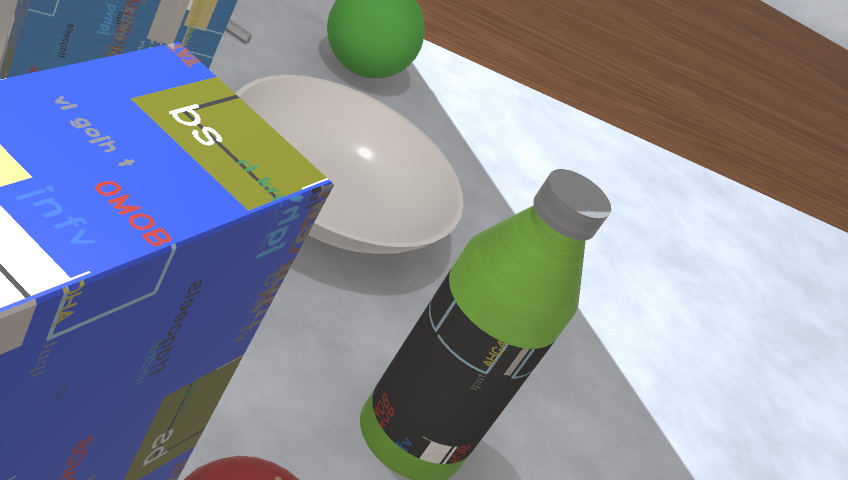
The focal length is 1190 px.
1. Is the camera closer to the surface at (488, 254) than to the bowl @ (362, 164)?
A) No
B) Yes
B)
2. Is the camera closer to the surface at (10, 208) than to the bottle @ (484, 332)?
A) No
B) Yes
B)
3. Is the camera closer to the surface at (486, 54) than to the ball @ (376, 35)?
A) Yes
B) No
B)
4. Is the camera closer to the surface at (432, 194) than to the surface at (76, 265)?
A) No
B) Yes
A)
